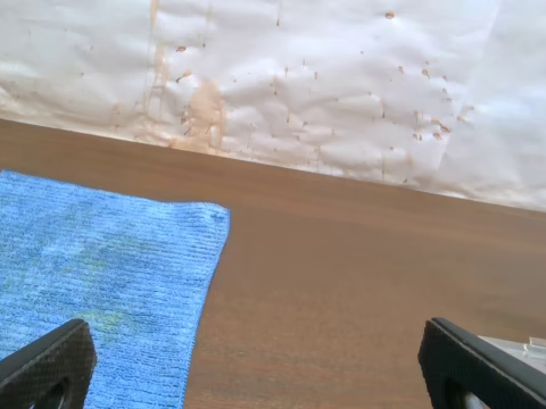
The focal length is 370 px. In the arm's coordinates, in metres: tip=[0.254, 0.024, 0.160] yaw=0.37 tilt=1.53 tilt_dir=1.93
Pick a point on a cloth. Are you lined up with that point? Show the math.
Cloth: pixel (47, 251)
Going straight down, the gripper lands: below the picture
Error right in the picture ≈ -0.186 m
Error up in the picture ≈ 0.214 m
Picture right, in the arm's axes = (cos(yaw), sin(yaw)) = (cos(0.37), sin(0.37)) = (0.932, 0.362)
Picture up, in the arm's axes = (-sin(yaw), cos(yaw)) = (-0.362, 0.932)
Move = error right × picture right + error up × picture up = -0.186 × (0.932, 0.362) + 0.214 × (-0.362, 0.932) = (-0.251, 0.132) m
New position = tip + move = (0.254, 0.024) + (-0.251, 0.132) = (0.003, 0.156) m
Length of the move = √((-0.251)² + 0.132²) = 0.284 m
Lined up (within 0.02 m)? 0.284 ≥ 0.02, so no
